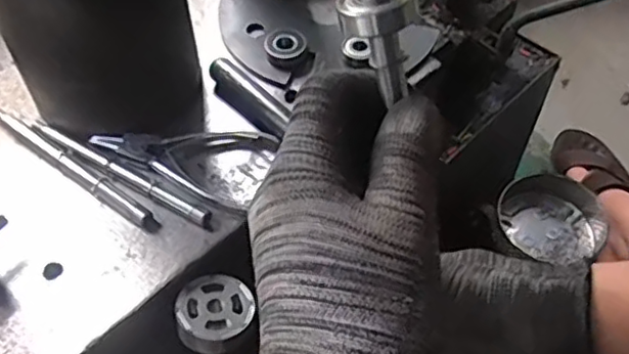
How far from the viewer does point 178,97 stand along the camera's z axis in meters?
0.539

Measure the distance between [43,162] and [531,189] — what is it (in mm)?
558

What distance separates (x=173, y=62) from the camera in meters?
0.530

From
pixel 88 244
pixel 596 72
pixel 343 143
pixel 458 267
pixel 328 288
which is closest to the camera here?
pixel 328 288

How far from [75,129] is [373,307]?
0.362 meters

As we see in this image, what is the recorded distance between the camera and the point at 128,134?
20.05 inches

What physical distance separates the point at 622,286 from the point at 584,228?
42.6cm

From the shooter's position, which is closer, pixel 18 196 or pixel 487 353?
pixel 487 353

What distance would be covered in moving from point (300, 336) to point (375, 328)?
2.7 cm

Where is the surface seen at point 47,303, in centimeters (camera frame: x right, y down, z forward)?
(-17.5, 8.4, 44.1)

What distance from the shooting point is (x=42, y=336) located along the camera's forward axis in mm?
426

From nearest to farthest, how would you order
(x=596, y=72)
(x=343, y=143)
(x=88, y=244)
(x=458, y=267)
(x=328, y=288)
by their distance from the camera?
(x=328, y=288) → (x=343, y=143) → (x=458, y=267) → (x=88, y=244) → (x=596, y=72)

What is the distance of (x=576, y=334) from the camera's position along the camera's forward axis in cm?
39.7

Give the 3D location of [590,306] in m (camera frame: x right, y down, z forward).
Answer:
(0.168, 0.079, 0.396)

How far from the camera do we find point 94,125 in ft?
1.686

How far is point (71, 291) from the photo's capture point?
44.7 centimetres

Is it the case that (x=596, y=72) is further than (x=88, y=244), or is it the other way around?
(x=596, y=72)

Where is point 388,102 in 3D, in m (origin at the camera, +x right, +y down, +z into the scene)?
(0.031, -0.030, 0.278)

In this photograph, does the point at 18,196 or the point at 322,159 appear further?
the point at 18,196

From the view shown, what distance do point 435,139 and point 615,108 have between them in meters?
1.019

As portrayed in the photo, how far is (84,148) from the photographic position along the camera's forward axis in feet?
1.656

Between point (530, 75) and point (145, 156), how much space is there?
54.9 centimetres

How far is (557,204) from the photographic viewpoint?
812 mm
